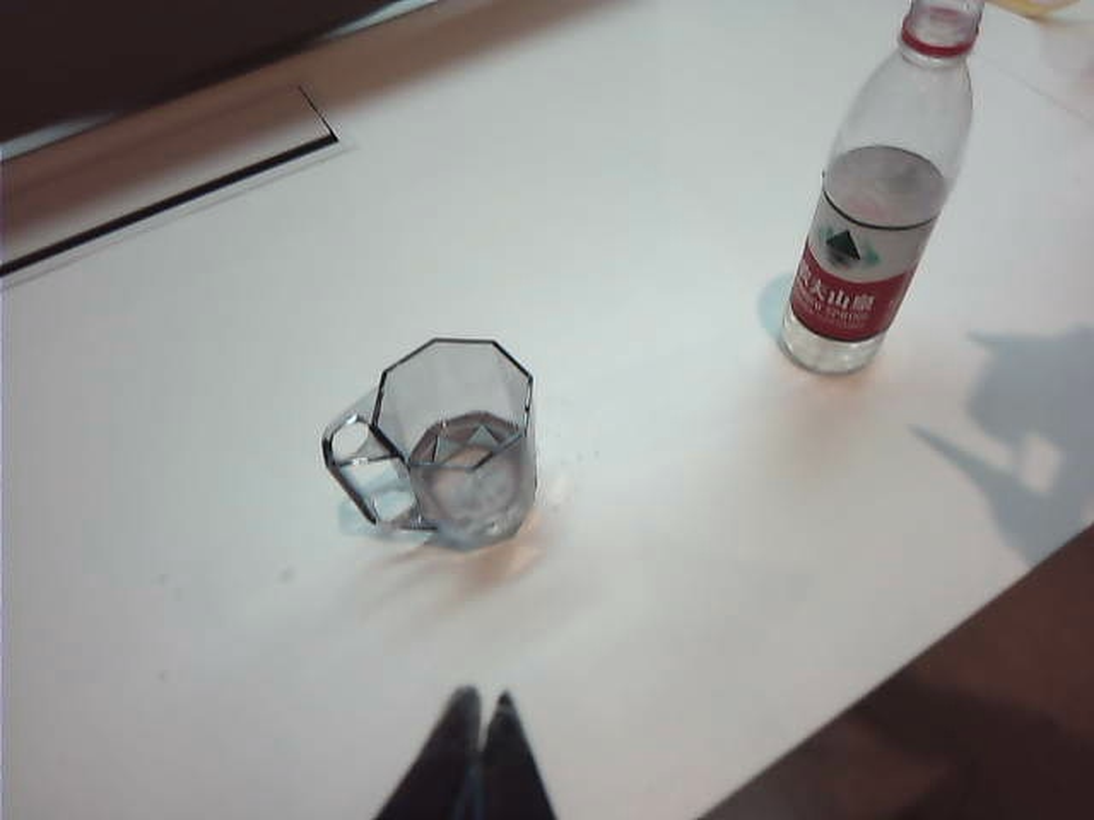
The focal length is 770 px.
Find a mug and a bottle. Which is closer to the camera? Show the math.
Mug: at (448, 443), depth ~ 46.5 cm
Bottle: at (876, 195), depth ~ 39.1 cm
Compare the depths: 39.1 < 46.5
Closer to the camera: bottle
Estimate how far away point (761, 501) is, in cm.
45.9
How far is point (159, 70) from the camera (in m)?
0.675
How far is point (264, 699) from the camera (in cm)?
40.9
